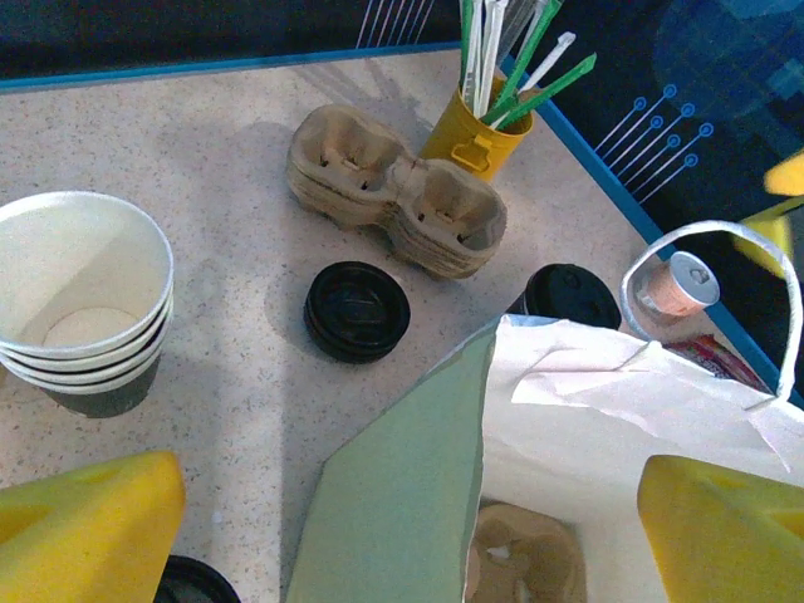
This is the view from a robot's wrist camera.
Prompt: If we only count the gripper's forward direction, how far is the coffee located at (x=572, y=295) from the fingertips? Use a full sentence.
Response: Along the tool axis, the coffee located at (x=572, y=295) sits beyond the tool tip by 29.9 cm.

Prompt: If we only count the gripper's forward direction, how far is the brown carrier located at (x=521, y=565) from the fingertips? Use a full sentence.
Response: Along the tool axis, the brown carrier located at (x=521, y=565) sits beyond the tool tip by 19.1 cm.

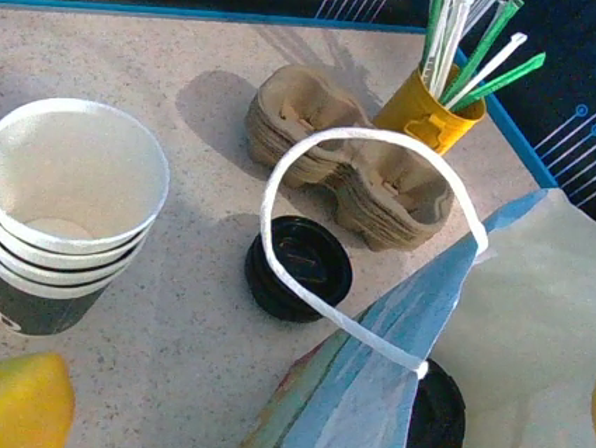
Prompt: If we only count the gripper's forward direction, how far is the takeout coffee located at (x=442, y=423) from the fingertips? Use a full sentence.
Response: Along the tool axis, the takeout coffee located at (x=442, y=423) sits beyond the tool tip by 16.0 cm.

